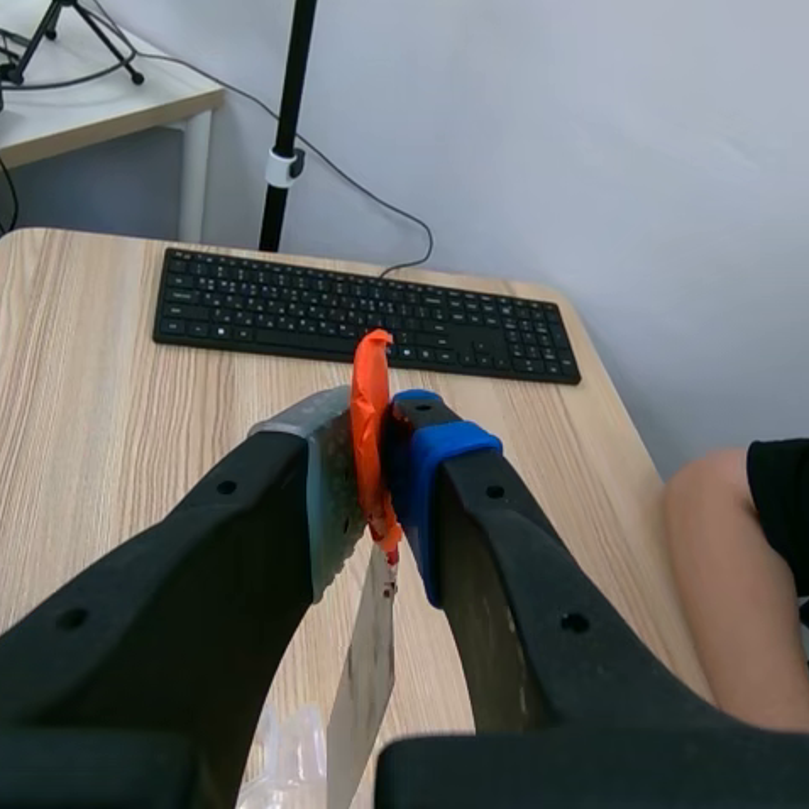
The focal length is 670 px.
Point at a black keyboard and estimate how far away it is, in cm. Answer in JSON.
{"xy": [222, 302], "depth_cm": 59.7}
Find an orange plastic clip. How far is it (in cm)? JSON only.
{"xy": [369, 403], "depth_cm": 11.7}
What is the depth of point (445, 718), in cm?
42.7
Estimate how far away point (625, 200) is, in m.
0.708
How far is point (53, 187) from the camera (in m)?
0.940
